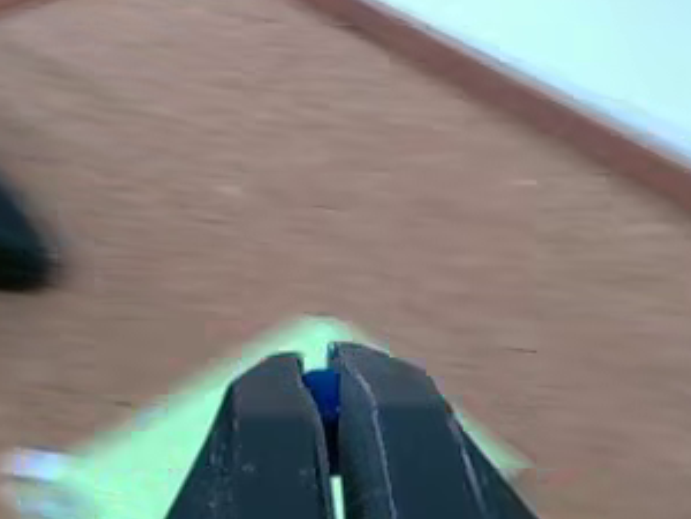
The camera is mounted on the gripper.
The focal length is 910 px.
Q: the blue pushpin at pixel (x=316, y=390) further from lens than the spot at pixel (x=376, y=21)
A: No
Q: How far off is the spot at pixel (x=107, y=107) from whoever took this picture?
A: 26.9 cm
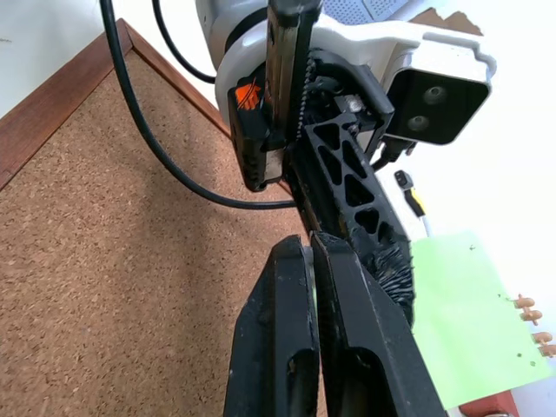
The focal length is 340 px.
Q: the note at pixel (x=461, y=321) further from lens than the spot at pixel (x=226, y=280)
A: No
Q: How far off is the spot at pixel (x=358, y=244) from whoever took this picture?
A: 10.2 cm
